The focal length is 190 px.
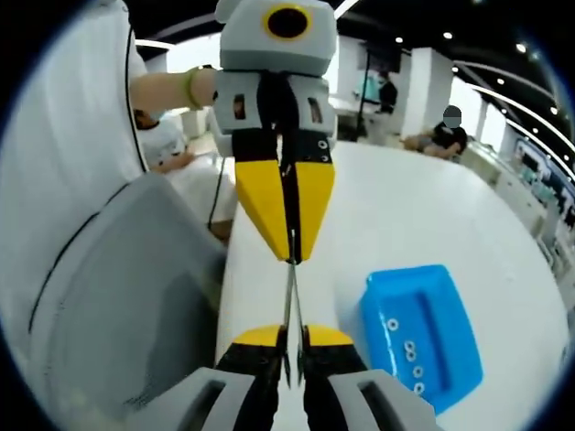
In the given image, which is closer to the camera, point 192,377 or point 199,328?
point 192,377

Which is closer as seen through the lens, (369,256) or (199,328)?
(199,328)

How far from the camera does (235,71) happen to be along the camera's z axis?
0.106 meters

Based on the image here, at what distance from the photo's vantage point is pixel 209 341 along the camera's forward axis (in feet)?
0.612

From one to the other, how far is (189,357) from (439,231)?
475 mm

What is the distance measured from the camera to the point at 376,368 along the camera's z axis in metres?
0.134

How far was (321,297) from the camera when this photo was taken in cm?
21.8

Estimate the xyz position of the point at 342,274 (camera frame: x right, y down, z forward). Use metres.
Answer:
(0.075, 0.078, 0.245)

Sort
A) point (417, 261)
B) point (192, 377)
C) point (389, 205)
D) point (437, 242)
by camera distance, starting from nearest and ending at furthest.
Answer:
point (192, 377)
point (417, 261)
point (437, 242)
point (389, 205)

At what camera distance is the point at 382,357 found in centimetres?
13.0

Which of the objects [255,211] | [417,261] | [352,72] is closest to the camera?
[255,211]

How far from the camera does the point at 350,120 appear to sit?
2.229 m

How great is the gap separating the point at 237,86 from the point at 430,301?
1.020ft

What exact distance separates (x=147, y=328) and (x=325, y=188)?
0.210m

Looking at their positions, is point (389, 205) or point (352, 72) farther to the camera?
point (352, 72)

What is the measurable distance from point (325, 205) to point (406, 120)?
460.4 cm

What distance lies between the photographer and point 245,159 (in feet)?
0.287

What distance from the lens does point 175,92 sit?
0.569 ft

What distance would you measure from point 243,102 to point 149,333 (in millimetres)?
221

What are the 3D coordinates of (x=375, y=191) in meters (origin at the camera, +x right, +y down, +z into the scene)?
(0.206, -0.059, 0.420)

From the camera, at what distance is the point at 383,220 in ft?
1.107

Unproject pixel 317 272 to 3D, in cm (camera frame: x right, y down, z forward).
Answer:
(4.0, 7.6, 24.9)

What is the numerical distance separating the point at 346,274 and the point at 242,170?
0.699 feet
